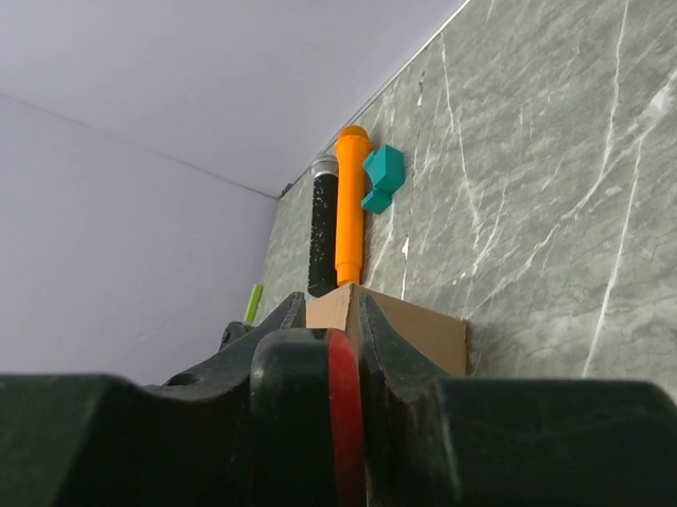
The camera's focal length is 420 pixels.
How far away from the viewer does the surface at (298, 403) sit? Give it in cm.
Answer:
7.3 cm.
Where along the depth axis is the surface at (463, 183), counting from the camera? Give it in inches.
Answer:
14.5 in.
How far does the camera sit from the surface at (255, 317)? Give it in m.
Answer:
0.808 m.
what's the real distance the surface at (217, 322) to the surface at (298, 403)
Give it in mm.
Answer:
809 mm.
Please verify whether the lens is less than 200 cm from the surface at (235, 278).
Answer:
Yes.
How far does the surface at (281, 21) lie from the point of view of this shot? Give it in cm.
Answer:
57.1 cm.
